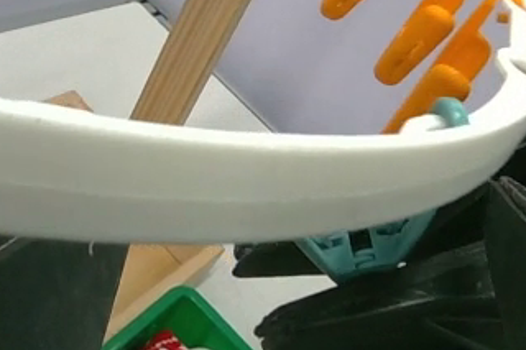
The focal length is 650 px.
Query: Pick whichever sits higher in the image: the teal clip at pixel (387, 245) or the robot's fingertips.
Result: the robot's fingertips
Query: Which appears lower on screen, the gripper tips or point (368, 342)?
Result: point (368, 342)
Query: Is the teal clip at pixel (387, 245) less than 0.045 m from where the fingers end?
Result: yes
